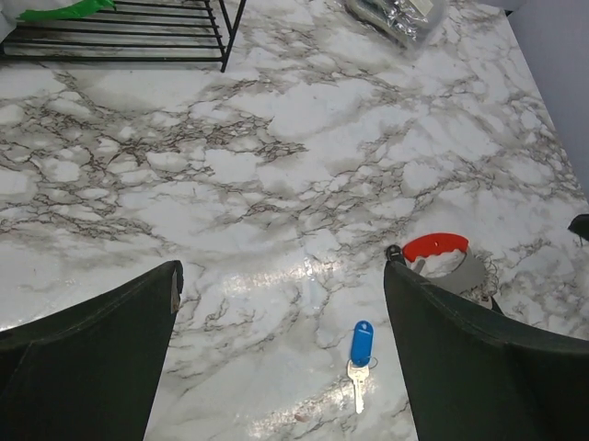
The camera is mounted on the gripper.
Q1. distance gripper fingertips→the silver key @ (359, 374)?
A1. 28 cm

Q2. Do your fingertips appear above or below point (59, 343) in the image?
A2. above

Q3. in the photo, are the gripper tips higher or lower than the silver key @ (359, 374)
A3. higher

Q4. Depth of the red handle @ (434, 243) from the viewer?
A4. 47 cm

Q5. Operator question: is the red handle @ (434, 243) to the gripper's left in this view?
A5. no

